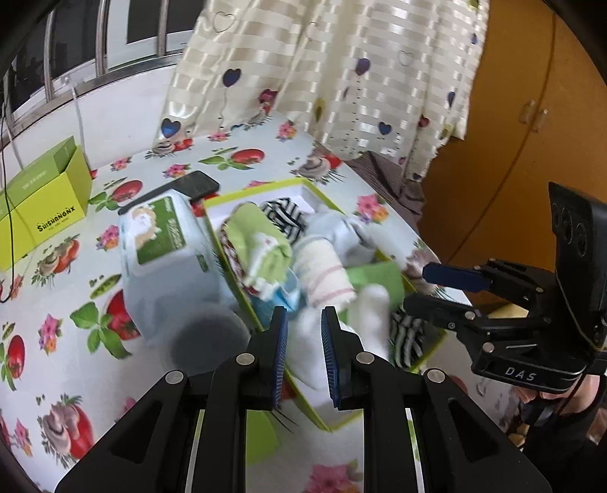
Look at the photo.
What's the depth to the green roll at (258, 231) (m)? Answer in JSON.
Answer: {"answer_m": 0.188}
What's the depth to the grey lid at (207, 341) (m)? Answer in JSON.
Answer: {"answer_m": 0.145}
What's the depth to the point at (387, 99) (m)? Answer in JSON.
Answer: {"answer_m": 0.578}
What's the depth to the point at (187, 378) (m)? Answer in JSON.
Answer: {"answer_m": 0.067}
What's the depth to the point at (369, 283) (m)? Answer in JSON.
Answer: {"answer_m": 0.216}
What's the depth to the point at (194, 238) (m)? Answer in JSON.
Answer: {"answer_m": 0.196}
